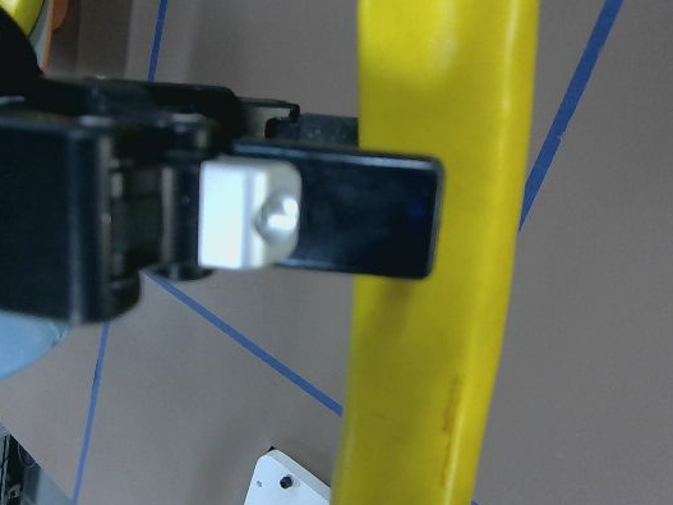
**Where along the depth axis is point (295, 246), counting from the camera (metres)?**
I'd estimate 0.101 metres.

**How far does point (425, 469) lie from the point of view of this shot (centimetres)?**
Its depth is about 13.4 centimetres.

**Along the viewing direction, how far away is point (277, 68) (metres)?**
Point (277, 68) sits about 0.511 metres away.

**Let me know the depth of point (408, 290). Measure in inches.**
4.9 inches.

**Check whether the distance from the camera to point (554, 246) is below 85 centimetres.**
yes

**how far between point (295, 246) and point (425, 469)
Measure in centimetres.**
Close to 6.6 centimetres.

